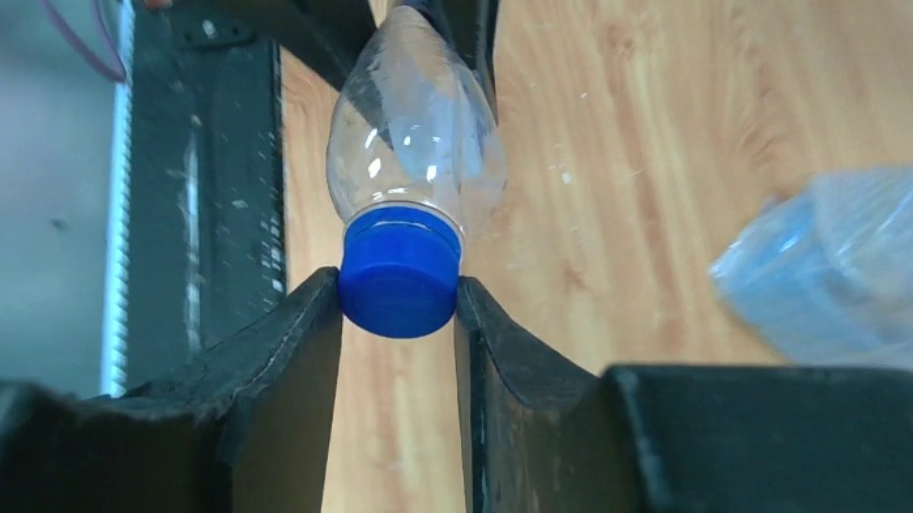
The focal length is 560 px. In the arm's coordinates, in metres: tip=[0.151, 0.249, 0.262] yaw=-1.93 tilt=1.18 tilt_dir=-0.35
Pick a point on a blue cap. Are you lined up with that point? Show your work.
Blue cap: at (400, 261)
Spot straight below the gripper: (397, 283)
Offset right in the image ≈ 0.002 m
Offset up in the image ≈ 0.002 m
Image right, in the arm's axes = (cos(yaw), sin(yaw)) = (cos(-1.93), sin(-1.93)) = (-0.352, -0.936)
Image up, in the arm's axes = (-sin(yaw), cos(yaw)) = (0.936, -0.352)
Move = offset right × image right + offset up × image up = 0.002 × (-0.352, -0.936) + 0.002 × (0.936, -0.352) = (0.001, -0.003) m
Target = tip + move = (0.151, 0.249) + (0.001, -0.003) = (0.152, 0.246) m
Distance to move = √(0.001² + (-0.003)²) = 0.003 m
Lined up (within 0.02 m)? 0.003 < 0.02, so yes
